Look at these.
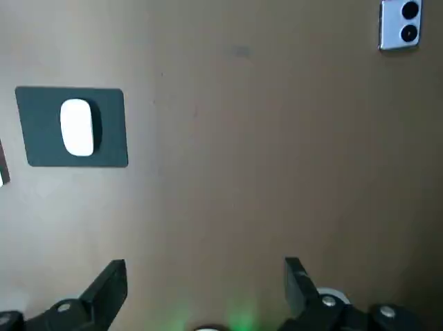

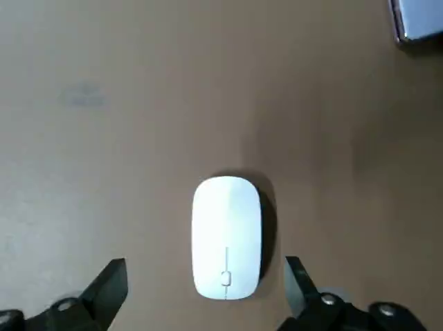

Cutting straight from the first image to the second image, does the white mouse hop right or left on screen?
Right

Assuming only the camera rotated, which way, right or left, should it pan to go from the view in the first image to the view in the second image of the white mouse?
Left

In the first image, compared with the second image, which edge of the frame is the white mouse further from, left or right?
Right

